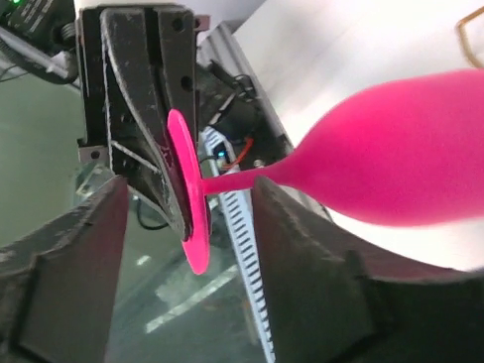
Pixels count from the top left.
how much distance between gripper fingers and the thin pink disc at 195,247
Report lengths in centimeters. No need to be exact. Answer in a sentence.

The separation between the fingertips and the thin pink disc at 195,247 measures 5 cm.

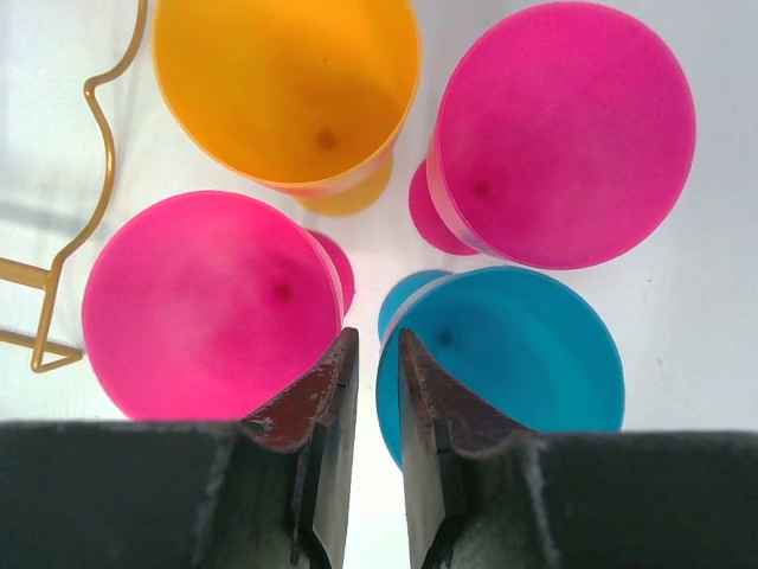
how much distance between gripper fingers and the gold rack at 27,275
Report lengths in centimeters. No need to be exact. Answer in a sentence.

The separation between the fingertips and the gold rack at 27,275 measures 23 cm.

